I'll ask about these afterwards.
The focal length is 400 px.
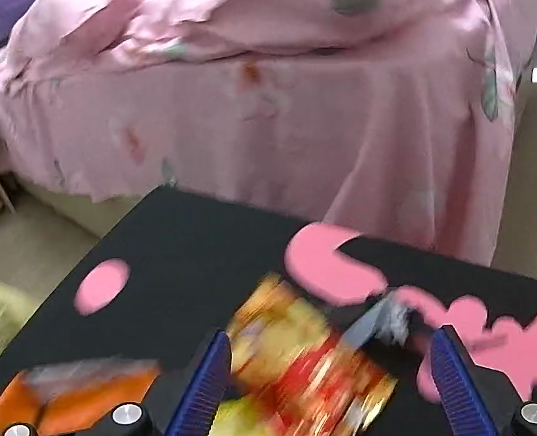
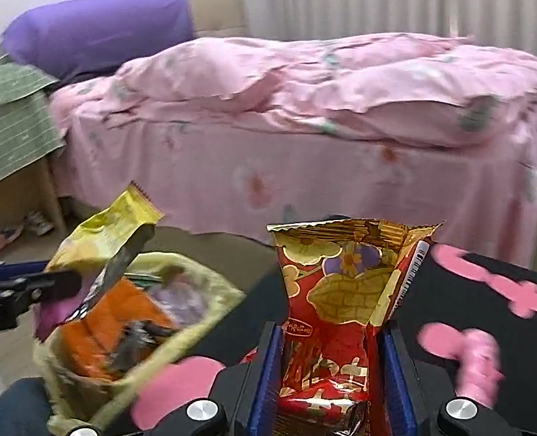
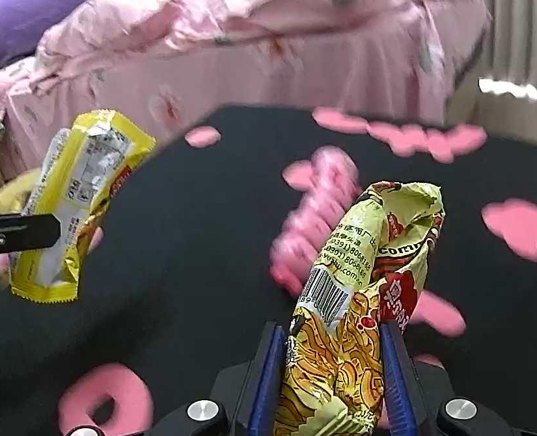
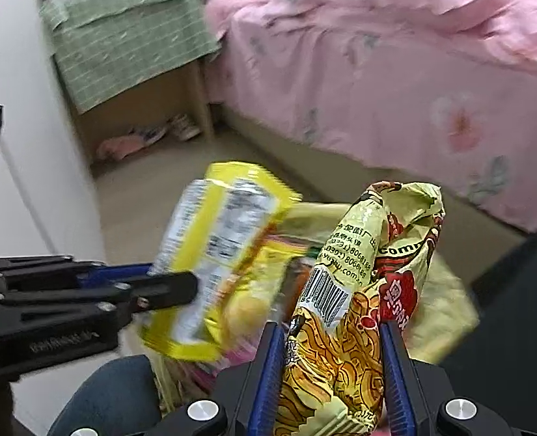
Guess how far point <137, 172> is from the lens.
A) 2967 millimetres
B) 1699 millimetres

B

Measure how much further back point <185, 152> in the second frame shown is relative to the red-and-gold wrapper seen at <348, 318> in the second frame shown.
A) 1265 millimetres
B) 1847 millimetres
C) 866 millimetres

C

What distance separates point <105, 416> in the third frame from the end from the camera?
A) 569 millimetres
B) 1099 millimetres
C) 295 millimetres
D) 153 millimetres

C

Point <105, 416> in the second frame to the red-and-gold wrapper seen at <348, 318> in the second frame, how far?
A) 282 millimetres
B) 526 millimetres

A

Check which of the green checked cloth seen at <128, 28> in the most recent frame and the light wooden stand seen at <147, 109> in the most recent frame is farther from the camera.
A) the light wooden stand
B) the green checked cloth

A

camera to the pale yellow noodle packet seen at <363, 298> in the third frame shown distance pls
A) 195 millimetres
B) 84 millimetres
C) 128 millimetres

C

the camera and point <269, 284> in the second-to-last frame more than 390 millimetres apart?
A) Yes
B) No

B

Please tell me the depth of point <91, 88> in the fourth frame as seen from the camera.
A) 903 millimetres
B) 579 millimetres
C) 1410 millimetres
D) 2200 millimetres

C

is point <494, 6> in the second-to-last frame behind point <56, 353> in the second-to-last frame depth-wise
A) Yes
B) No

A

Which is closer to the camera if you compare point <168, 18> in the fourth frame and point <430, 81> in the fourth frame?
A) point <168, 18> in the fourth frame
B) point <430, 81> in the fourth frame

B

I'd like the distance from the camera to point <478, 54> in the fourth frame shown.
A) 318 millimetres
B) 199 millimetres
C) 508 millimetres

C

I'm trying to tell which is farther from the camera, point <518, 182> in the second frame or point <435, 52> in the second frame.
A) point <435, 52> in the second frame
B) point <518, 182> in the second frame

A

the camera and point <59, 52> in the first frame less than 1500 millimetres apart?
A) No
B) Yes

B

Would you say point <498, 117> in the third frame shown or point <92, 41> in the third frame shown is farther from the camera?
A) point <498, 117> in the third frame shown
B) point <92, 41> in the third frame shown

A

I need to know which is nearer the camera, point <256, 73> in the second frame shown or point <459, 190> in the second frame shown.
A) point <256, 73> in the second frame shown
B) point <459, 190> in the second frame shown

B

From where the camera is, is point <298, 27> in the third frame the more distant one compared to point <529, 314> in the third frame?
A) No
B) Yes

B

